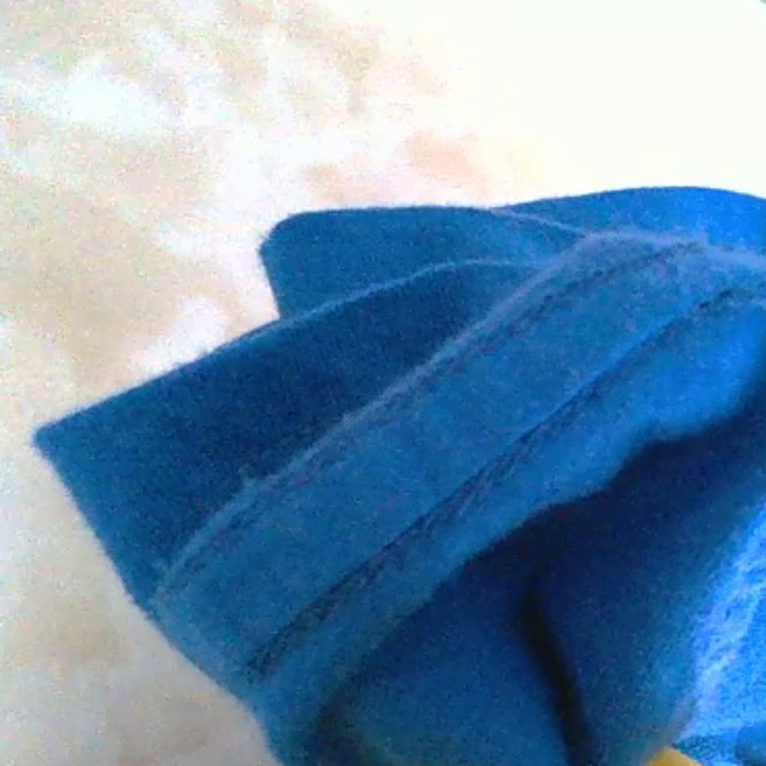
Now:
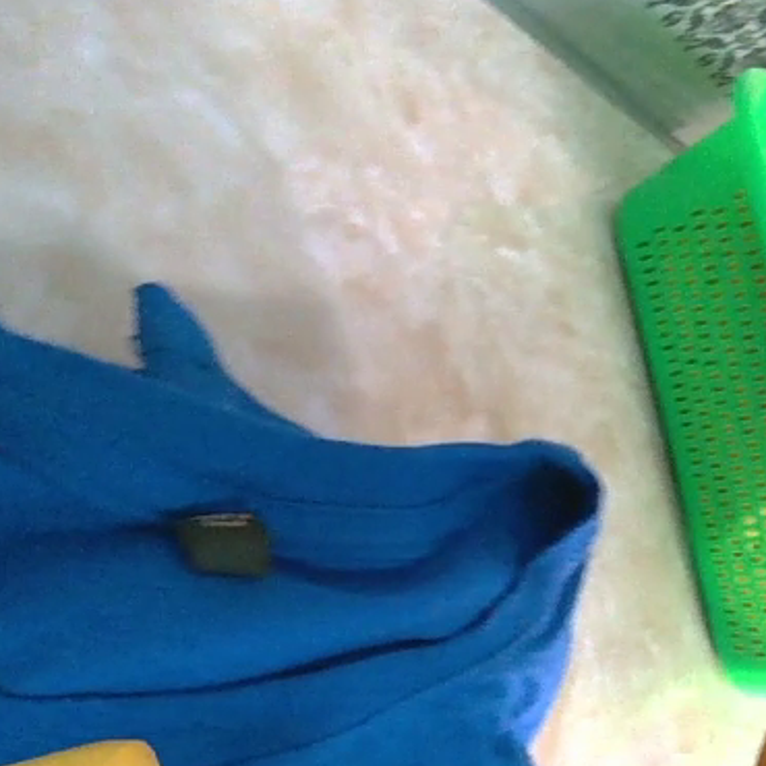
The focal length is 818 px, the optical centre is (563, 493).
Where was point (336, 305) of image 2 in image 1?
hidden
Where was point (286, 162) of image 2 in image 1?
[610, 161]
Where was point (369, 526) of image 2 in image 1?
moved
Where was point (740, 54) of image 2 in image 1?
out of view
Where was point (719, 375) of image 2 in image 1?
out of view
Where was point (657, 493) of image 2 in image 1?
out of view
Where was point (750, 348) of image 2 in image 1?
out of view
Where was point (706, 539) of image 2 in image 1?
out of view
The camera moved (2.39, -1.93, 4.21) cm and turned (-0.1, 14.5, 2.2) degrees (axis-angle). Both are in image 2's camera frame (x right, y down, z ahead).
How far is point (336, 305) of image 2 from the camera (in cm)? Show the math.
Match in image 1: hidden, so can't triangulate
Depth by eye ~ 26.7 cm
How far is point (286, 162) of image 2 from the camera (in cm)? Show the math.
Match in image 1: (610, 161)
Lens distortion: small
Corrected for the turn = (610, 161) rotated by (0.1, -14.5, -2.2) degrees = (388, 155)
Parallax in x = 388 - 286 = 102 px
Pixels from centre = 388 - 563 = -175 px
Depth = (focal length * move right - pixels from centre * move ahead) / parallax = (818 * 2.39 - (-175) * 4.21) / 102 = (1955.02 - (-736.75)) / 102 = 2691.77 / 102 = 26.4 cm
